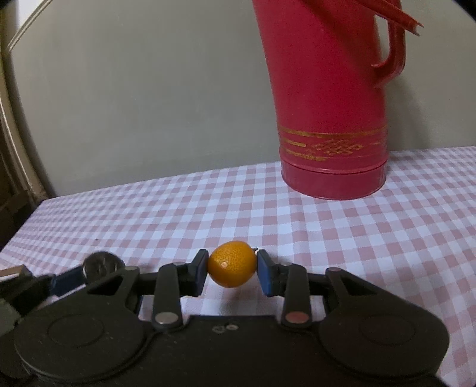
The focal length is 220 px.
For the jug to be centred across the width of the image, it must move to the left.
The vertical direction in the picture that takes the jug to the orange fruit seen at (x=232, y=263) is down.
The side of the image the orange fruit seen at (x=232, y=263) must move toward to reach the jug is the right.
